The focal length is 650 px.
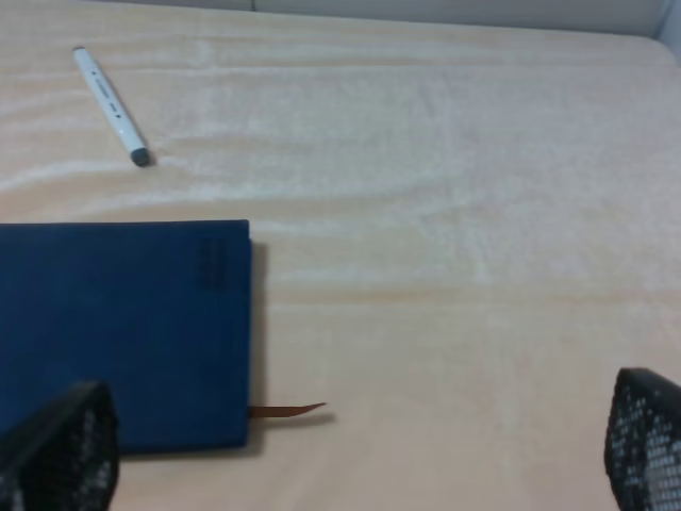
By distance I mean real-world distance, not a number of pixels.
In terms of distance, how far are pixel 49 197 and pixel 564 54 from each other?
0.47 meters

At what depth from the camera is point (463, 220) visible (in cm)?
47.9

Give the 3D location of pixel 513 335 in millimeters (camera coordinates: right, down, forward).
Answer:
(110, 52, 420)

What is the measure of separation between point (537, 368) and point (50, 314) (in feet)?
0.98

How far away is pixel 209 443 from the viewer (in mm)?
354

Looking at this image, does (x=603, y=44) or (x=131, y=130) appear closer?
(x=131, y=130)

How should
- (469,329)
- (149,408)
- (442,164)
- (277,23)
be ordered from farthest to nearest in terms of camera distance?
1. (277,23)
2. (442,164)
3. (469,329)
4. (149,408)

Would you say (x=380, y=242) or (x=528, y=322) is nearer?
(x=528, y=322)

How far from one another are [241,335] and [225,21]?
357 mm

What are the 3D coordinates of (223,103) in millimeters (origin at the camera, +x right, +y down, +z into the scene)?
(-100, -128, 547)

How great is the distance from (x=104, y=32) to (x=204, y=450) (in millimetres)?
415

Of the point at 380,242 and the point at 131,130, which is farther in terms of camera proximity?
the point at 131,130

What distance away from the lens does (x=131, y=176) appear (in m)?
0.49

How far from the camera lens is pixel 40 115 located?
20.62 inches

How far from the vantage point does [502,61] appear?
1.986 ft

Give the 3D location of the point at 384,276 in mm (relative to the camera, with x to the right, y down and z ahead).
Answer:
(29, 14, 444)

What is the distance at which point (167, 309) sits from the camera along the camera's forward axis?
0.40 m

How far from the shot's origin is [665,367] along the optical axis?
1.346 ft

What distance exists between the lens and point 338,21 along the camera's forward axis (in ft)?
2.07

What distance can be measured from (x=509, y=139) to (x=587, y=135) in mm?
68

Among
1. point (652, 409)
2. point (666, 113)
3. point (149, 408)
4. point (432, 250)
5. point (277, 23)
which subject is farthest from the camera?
point (277, 23)

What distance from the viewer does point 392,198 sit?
0.49 metres

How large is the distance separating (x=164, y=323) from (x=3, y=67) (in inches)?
12.52
